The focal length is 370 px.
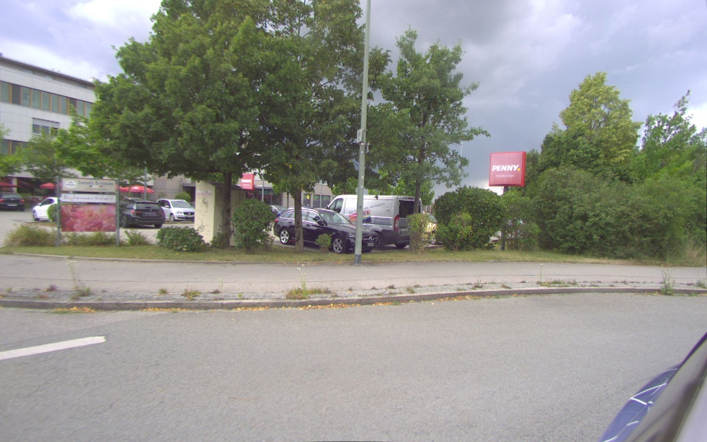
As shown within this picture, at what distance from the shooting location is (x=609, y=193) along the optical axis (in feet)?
40.3

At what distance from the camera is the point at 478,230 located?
13.0m

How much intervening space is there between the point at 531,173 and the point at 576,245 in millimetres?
6100

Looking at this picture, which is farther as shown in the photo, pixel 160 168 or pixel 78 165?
pixel 78 165

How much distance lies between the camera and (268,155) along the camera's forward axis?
9.26 m

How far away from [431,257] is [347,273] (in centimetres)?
336

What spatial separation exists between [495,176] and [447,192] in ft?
16.0

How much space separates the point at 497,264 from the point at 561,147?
1091 centimetres

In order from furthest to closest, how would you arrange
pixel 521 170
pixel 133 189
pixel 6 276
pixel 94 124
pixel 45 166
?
pixel 133 189, pixel 45 166, pixel 521 170, pixel 94 124, pixel 6 276

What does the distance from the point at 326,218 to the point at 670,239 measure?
11640 millimetres

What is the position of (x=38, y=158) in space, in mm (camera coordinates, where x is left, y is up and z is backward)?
(28001, 5068, -32942)

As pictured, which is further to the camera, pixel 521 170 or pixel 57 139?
pixel 57 139

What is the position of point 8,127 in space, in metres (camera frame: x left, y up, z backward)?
(35.01, 8.81, -37.58)

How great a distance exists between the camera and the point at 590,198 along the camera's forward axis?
11.7 meters

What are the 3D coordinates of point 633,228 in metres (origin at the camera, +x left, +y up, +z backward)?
(-8.97, -0.36, -11.49)

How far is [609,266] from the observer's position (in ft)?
32.8

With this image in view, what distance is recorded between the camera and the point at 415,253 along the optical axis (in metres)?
10.7

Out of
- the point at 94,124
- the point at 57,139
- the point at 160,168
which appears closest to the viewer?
the point at 94,124

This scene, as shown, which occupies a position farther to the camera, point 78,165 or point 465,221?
point 78,165

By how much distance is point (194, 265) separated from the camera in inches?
301

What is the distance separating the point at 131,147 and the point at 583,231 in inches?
528

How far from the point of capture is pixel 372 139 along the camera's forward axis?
10.8m

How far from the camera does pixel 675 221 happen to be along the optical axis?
1132 centimetres
